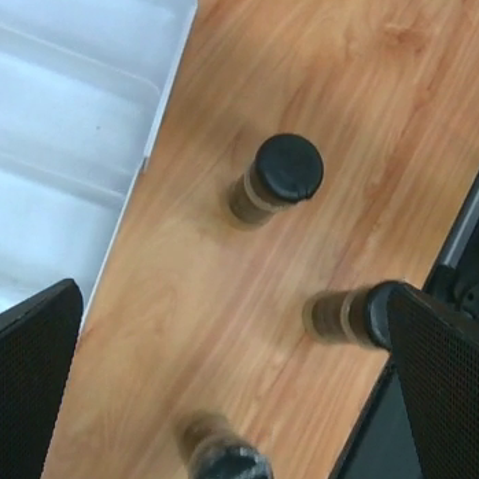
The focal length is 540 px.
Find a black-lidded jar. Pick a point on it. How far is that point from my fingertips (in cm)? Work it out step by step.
Where the fingertips would meet: at (233, 301), depth ≈ 14.9 cm
Black-lidded jar: at (284, 174), depth ≈ 30.2 cm
Ahead = object depth − fingertip depth = 30.2 − 14.9 = 15.3 cm
Right of the fingertips ≈ 2.8 cm
Down from the fingertips ≈ -5.0 cm
Straight-line distance = √(ahead² + right² + down²) = √(15.3² + 2.8² + (-5.0)²) = 16.3 cm
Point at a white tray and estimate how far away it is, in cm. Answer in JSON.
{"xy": [18, 39], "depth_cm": 38.2}
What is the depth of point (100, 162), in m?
0.380
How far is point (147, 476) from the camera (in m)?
0.356
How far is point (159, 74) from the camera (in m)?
0.402
